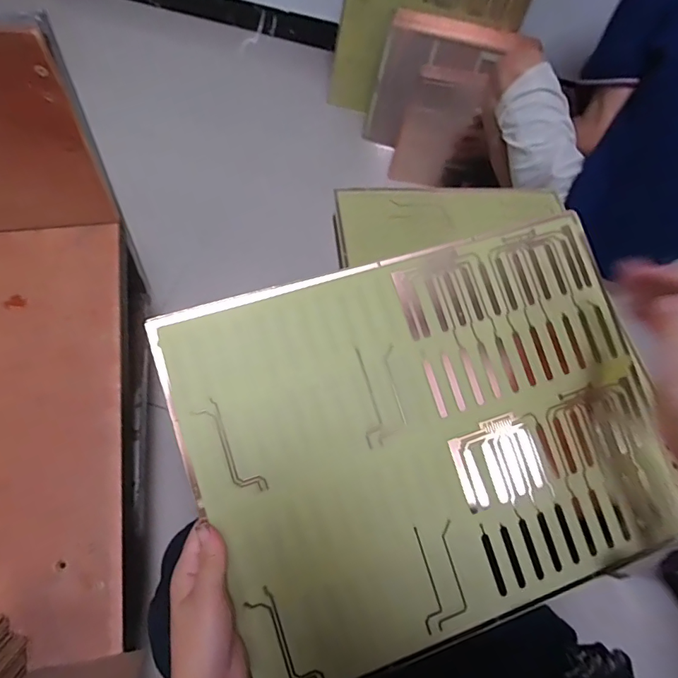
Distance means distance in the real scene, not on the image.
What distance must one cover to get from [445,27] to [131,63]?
1.351 meters

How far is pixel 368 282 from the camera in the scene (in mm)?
405

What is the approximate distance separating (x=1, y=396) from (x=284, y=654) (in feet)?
1.590

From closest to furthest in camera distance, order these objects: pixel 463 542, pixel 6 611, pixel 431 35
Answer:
pixel 463 542
pixel 6 611
pixel 431 35

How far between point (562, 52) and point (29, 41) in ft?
5.862

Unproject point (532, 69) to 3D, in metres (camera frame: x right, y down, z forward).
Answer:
(0.359, -0.506, 0.894)

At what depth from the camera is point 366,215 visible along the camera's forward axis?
61.0 centimetres

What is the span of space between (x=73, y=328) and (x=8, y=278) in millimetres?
112

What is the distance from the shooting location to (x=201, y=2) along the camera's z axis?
66.65 inches

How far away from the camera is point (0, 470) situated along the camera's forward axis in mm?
529

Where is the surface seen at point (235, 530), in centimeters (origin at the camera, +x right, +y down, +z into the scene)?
(-8.4, 15.4, 35.2)

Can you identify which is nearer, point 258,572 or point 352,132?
point 258,572

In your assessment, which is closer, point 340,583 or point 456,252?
point 340,583

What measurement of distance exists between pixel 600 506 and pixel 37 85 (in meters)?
0.704

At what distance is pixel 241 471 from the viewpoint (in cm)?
36.1

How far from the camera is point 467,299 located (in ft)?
1.427

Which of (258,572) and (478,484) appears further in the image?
(478,484)

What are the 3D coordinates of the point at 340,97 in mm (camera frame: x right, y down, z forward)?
(-3, -812, 1530)

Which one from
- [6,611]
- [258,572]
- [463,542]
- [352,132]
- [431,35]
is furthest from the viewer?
[352,132]

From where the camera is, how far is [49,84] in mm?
453

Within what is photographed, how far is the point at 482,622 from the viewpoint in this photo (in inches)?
15.49

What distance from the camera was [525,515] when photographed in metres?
0.421

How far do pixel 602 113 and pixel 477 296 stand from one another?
0.774m
